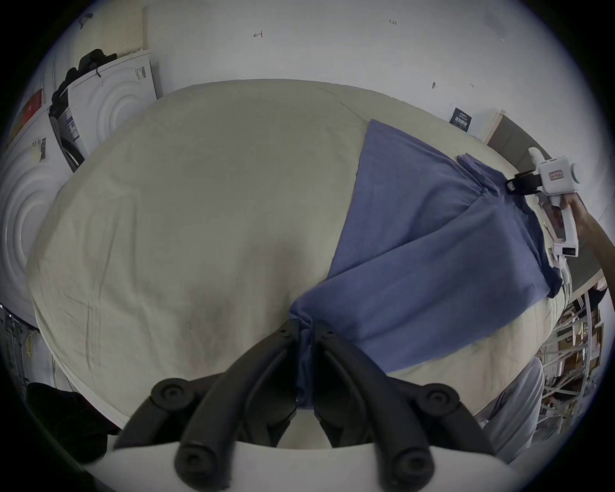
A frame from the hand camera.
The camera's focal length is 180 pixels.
| camera-to-pixel [320, 122] distance | 270 mm. |
| pixel [264, 136] observed depth | 224 mm. |
| depth difference (pixel [197, 181] farther than pixel [396, 293]) | 36 mm. |
| lens-to-pixel [272, 366] distance | 65 mm. |
| estimated 3D distance, pixel [197, 181] to pixel [271, 118] | 193 mm. |
| pixel [271, 118] z-depth | 266 mm. |
